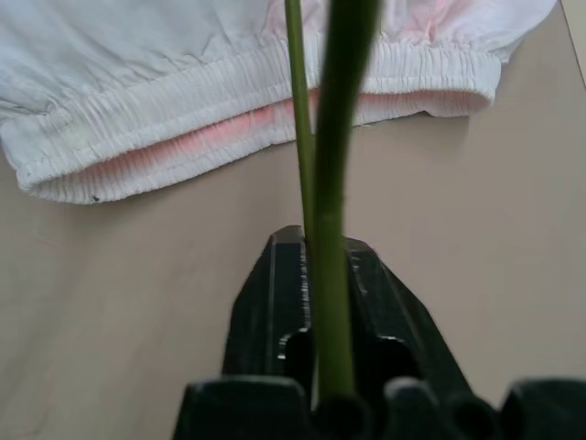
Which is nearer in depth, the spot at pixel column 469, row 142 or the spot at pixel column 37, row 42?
the spot at pixel column 37, row 42
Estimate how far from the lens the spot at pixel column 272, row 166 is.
7.1 inches
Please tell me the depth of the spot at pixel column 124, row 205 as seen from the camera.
6.2 inches
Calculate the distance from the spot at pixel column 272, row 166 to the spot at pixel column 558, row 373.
8.8 inches
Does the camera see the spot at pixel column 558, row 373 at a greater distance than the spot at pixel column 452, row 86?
yes
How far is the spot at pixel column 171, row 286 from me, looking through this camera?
6.3 inches
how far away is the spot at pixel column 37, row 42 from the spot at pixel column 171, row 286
4.4 inches
